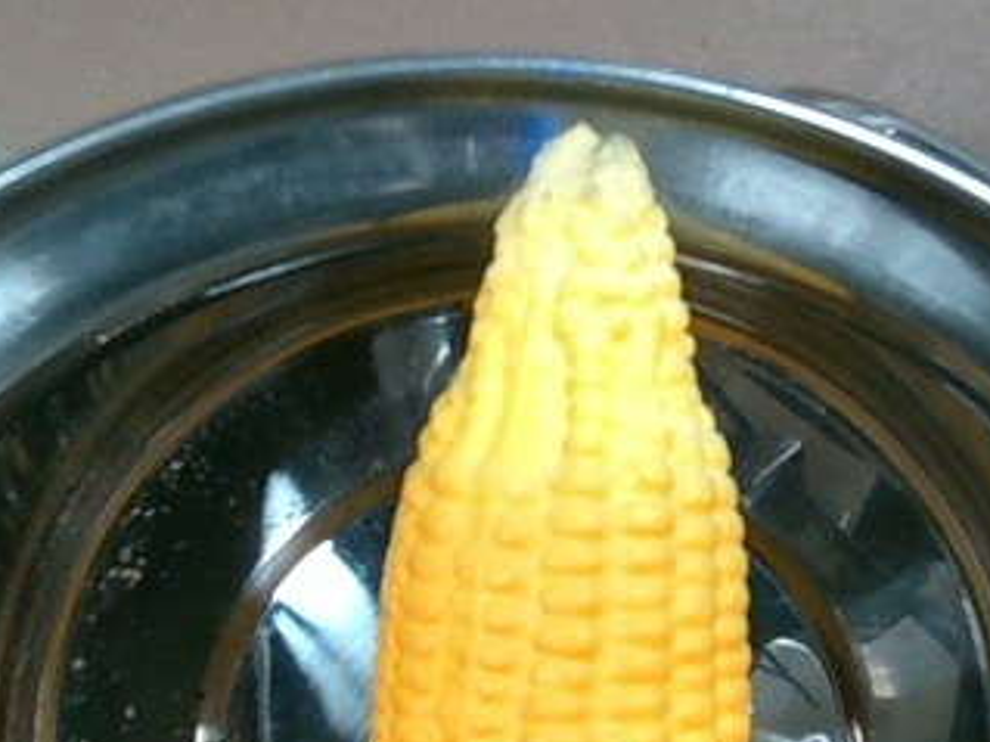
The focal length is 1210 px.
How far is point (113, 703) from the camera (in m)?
0.227
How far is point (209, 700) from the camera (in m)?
0.242
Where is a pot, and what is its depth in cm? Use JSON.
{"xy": [10, 554], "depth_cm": 19.2}
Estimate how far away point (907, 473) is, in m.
0.198
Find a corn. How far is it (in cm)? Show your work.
Location: (560, 724)
Edges: (376, 676), (746, 687)
Span in the image = √((746 − 376)² + (687 − 676)²) = 370 px
Physical span ≈ 4.4 cm
Distance = focal length × physical span ÷ span in the image = 1210 × 4.4 ÷ 370 = 14.4 cm
